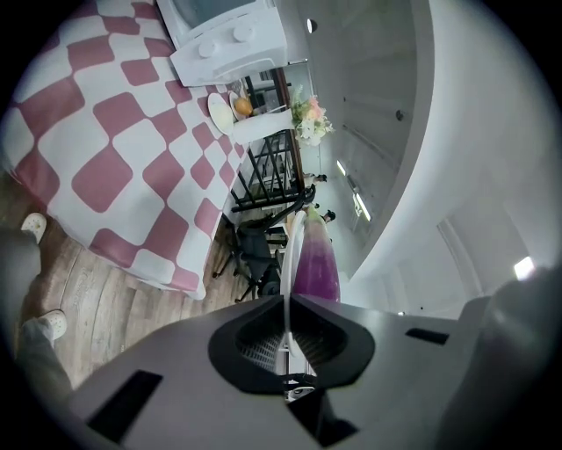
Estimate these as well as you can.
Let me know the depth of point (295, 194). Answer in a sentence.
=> Relative to the camera, point (295, 194) sits at a depth of 145.1 cm.
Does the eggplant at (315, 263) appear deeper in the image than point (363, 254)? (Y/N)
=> N
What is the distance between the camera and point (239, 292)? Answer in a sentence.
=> In this image, the depth of point (239, 292) is roughly 151.9 cm.
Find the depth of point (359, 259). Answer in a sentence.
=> Point (359, 259) has a depth from the camera of 278.9 cm.
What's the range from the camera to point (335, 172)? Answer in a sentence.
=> Point (335, 172) is at a depth of 481.6 cm.
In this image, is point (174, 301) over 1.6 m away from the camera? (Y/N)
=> N
